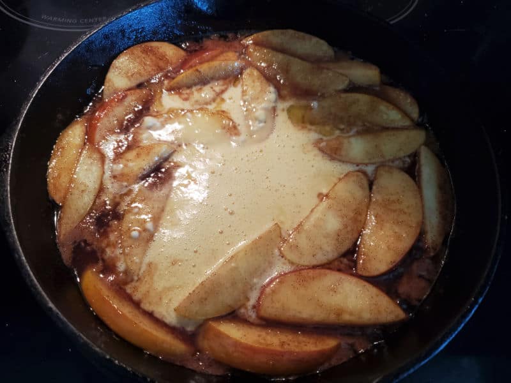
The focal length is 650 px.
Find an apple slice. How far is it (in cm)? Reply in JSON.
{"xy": [326, 299], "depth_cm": 33.1}
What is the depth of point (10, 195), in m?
0.335
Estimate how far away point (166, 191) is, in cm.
36.1
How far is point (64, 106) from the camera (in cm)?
38.3
